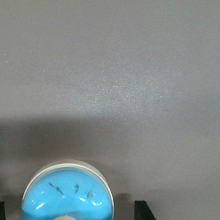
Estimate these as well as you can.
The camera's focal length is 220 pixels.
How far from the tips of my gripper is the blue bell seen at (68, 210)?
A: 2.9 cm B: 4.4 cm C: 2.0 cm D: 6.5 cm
B

